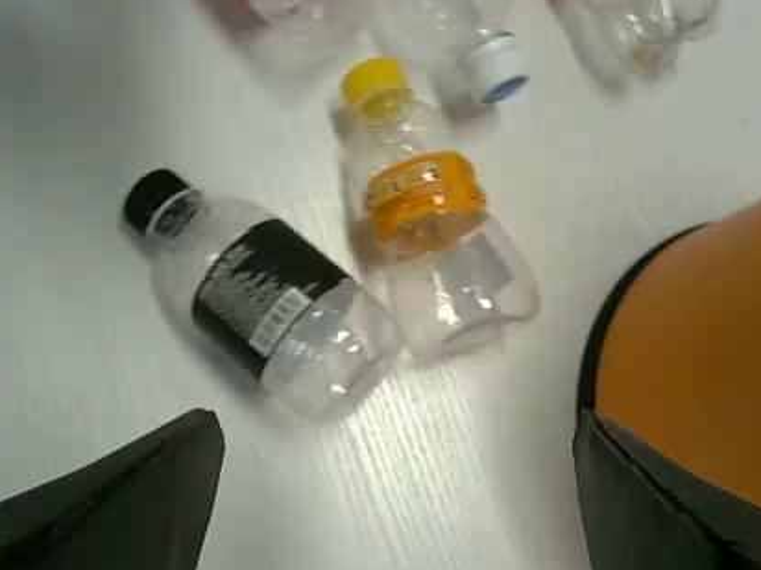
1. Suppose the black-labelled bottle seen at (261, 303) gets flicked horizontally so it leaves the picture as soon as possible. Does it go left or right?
left
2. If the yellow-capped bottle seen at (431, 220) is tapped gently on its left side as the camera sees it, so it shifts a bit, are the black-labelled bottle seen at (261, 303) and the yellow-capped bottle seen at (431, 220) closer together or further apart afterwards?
further apart
